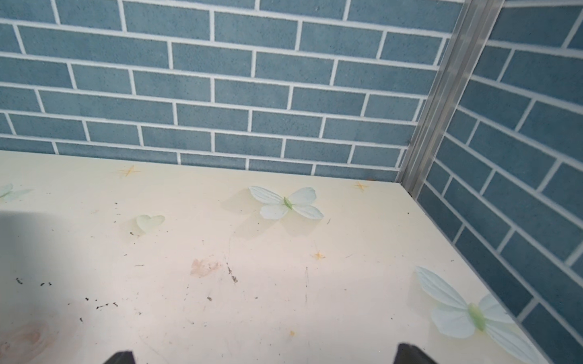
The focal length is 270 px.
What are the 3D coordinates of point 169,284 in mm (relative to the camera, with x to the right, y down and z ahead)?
(-122, 95, 250)

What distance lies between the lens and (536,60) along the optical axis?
35.0 centimetres

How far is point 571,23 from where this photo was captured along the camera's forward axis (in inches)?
12.59

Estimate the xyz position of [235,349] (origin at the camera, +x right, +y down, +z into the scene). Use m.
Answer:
(-0.047, 0.129, 0.210)

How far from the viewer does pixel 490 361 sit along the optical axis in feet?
0.824

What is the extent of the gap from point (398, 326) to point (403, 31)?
36.0 centimetres

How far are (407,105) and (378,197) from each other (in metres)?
0.142

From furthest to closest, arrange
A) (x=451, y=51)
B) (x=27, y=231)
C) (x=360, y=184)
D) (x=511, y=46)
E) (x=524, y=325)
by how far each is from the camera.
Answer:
(x=360, y=184) > (x=451, y=51) > (x=511, y=46) > (x=524, y=325) > (x=27, y=231)

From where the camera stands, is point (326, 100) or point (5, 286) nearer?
point (5, 286)

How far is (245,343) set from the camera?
21.6 centimetres

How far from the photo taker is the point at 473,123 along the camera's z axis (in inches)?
16.55

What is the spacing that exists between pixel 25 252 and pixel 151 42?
30.1 cm

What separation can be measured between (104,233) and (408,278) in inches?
14.04

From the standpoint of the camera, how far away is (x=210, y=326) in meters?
0.223

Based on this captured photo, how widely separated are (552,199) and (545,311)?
106mm

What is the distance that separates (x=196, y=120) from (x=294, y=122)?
0.528 feet

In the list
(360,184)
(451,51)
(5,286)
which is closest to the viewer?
(5,286)

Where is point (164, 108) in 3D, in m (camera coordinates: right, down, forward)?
(-0.208, -0.111, 0.429)

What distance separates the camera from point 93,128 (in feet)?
1.437

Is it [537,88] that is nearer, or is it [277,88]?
[537,88]

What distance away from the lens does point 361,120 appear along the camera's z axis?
467mm

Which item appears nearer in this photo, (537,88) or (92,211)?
(92,211)

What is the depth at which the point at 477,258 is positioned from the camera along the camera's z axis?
38.3cm
